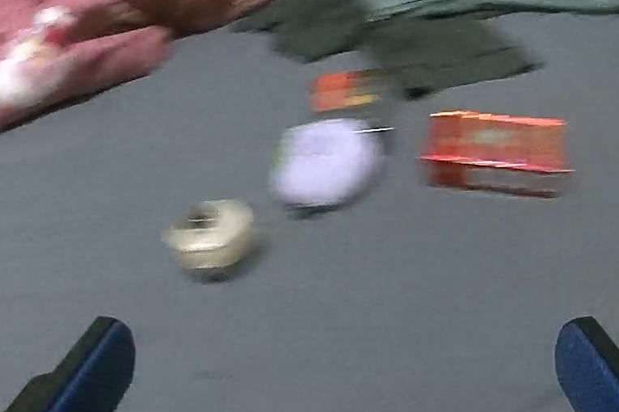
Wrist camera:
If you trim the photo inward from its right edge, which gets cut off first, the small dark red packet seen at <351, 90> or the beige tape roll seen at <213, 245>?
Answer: The small dark red packet
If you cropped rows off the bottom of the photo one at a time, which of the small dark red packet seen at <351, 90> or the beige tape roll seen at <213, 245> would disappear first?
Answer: The beige tape roll
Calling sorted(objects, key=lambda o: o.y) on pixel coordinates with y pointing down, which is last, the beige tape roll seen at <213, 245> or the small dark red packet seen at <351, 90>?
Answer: The beige tape roll
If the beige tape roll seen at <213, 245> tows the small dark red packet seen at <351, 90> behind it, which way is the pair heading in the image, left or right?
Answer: Left
